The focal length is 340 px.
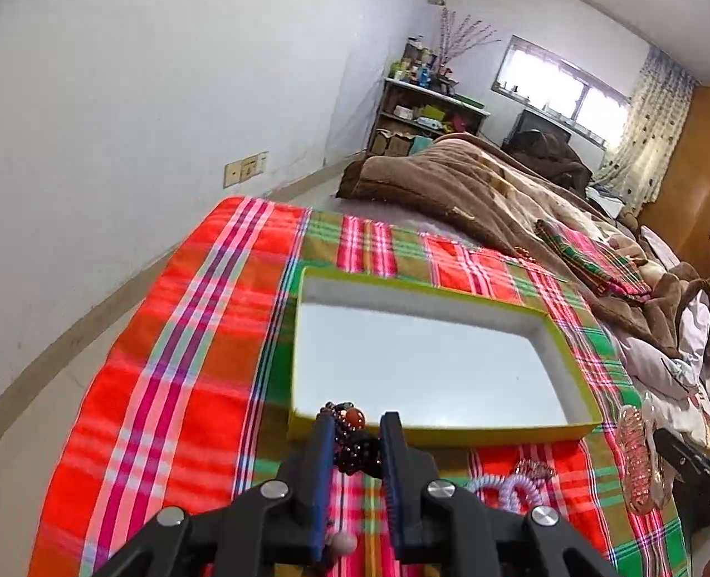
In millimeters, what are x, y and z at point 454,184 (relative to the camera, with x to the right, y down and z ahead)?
(201, -217, 657)

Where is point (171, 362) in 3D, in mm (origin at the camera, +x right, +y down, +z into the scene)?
(-137, 51, 224)

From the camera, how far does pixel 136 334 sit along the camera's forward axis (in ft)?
0.77

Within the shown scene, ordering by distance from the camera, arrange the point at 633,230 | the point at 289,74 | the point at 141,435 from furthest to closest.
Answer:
the point at 633,230
the point at 289,74
the point at 141,435

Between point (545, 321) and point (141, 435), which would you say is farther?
point (545, 321)

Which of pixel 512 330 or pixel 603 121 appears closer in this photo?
pixel 512 330

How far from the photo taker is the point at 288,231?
39.6cm

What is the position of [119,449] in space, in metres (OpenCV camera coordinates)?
(-0.150, 0.096, 0.160)

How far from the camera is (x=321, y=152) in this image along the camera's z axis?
175.7 centimetres

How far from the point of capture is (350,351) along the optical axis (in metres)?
0.28

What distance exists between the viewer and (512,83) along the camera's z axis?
214.6 cm

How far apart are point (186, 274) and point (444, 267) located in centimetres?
29.3

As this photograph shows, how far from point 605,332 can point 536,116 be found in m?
2.29

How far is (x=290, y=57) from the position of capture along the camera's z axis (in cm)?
108.2

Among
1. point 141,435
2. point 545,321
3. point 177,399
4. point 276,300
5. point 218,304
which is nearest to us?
point 141,435

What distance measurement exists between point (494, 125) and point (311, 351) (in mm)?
2692

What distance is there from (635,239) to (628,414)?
97.60 inches

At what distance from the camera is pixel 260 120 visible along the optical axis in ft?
3.73

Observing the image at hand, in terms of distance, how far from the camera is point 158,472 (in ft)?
0.53

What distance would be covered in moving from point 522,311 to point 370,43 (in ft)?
6.23

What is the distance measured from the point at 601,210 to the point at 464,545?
273.9 centimetres

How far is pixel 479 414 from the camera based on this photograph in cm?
25.5
